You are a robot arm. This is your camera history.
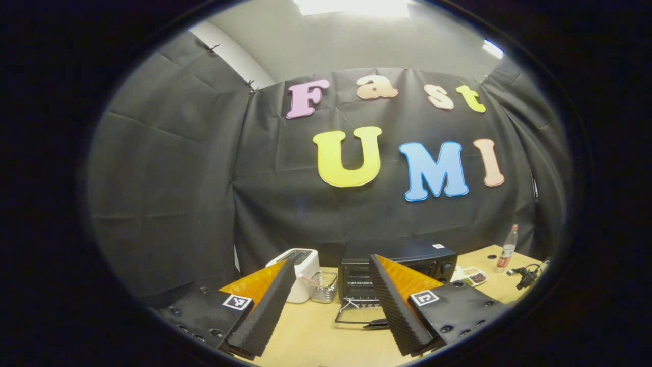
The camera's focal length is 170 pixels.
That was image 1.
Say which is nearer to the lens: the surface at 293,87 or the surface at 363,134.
The surface at 363,134
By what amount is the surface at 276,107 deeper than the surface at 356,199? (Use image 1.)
207 mm
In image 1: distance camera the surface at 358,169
759 mm
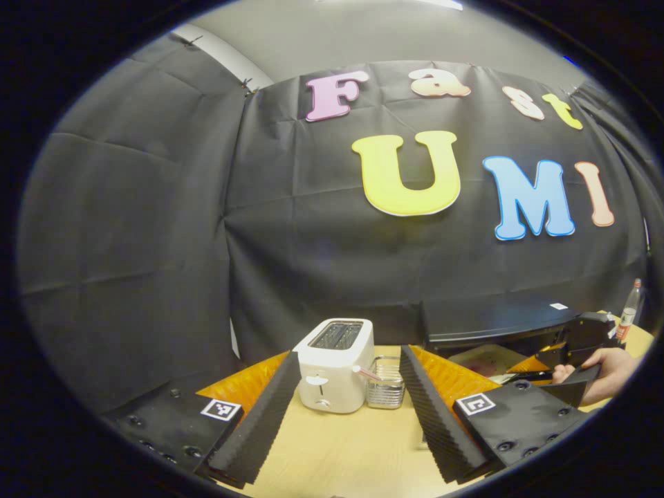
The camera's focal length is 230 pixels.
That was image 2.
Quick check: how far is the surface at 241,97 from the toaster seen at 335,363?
1357 mm
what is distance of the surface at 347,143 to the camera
702 mm
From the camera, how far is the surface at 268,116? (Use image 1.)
950 mm
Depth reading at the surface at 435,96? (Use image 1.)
719 mm
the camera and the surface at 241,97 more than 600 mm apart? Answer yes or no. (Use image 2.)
Yes
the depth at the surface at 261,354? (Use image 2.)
760 mm
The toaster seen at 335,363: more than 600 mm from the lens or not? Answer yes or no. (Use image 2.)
No
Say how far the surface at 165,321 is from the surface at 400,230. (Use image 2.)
754 mm
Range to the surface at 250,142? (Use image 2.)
799 mm
